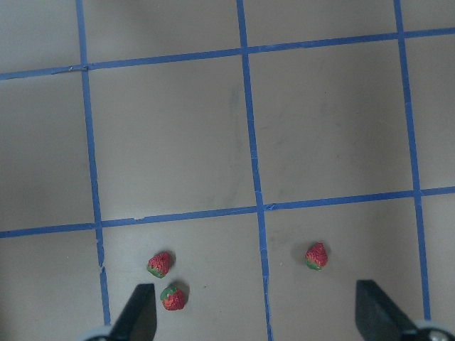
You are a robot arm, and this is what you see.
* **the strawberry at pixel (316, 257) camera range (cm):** 47
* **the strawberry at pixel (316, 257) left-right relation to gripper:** right
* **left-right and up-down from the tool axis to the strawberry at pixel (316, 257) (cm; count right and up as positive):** [11, -10]
